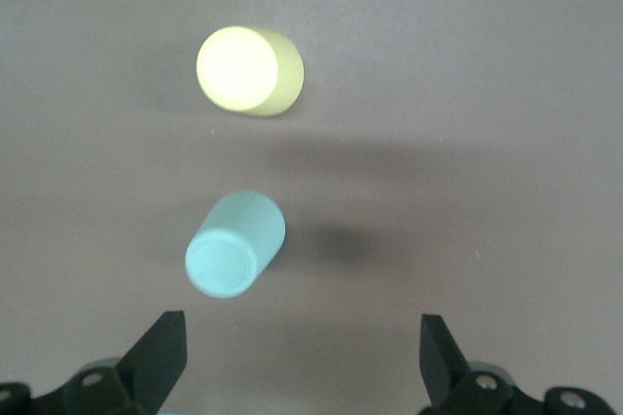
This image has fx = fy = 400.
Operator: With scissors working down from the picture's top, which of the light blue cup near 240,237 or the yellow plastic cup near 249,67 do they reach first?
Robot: the yellow plastic cup
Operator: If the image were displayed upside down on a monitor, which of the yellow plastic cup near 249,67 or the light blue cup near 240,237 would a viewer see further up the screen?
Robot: the light blue cup
